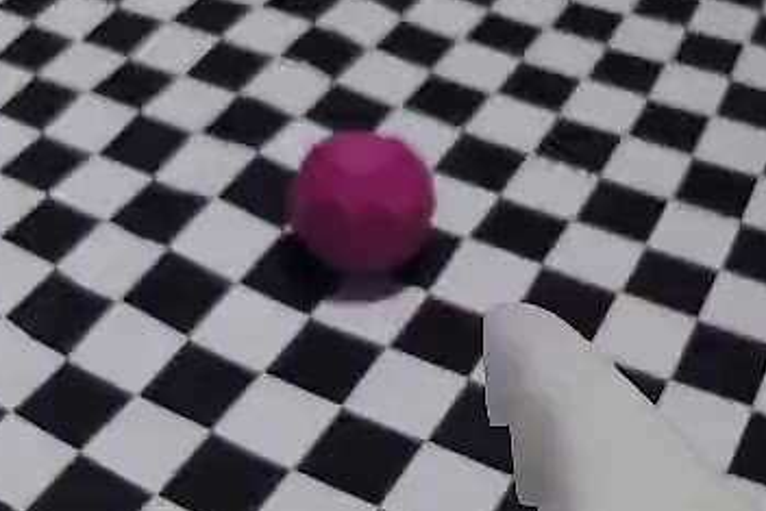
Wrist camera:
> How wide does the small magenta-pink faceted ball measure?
Around 32 millimetres, I'd say.
